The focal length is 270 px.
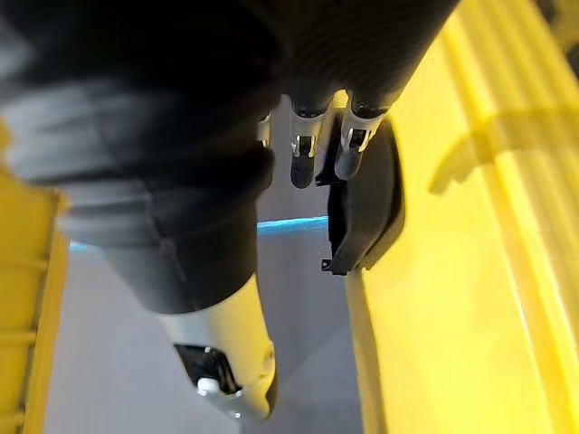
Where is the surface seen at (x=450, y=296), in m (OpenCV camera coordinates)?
(0.141, 0.057, 0.227)

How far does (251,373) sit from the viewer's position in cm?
11.4

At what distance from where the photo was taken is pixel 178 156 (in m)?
0.048

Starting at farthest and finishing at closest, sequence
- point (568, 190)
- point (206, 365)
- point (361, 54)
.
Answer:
point (568, 190)
point (206, 365)
point (361, 54)

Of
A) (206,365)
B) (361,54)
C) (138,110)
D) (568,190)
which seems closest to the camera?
(138,110)

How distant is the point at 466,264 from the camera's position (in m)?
0.205

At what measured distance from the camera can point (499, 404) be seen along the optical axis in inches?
6.95

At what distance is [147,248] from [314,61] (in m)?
0.059

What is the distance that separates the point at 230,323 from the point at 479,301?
19.0 cm

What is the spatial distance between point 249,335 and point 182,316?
2.8 cm

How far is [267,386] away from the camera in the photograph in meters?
0.132

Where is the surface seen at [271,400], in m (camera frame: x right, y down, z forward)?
(-0.006, 0.113, 0.180)

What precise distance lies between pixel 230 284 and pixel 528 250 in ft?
0.585

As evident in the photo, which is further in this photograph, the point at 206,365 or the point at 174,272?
the point at 206,365

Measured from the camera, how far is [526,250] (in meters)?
0.160

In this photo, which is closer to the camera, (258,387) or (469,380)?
(258,387)

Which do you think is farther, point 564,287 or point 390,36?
point 564,287

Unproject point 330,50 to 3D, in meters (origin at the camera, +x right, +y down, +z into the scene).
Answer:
(0.011, -0.041, 0.063)

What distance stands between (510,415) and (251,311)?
18.9 centimetres

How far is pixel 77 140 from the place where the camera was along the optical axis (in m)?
0.045

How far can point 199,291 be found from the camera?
77 mm

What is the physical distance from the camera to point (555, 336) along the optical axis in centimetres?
14.1

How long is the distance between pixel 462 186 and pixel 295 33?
195mm
